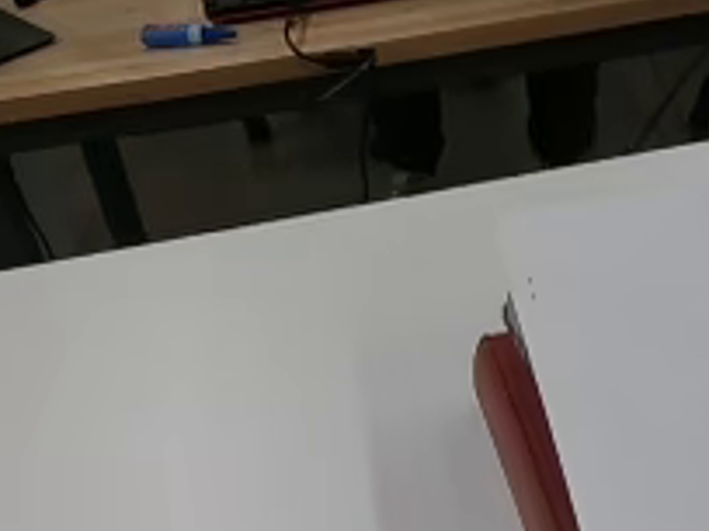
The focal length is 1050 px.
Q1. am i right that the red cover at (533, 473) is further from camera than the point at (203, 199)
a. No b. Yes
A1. a. No

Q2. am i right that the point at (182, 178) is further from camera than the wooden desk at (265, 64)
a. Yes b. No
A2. a. Yes

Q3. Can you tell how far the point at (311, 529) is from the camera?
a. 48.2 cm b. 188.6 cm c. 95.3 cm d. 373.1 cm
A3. a. 48.2 cm

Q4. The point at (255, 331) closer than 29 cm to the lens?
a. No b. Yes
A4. a. No

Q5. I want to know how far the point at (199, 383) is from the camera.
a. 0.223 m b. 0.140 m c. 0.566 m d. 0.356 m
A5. c. 0.566 m

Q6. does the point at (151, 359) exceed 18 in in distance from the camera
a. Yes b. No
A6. a. Yes

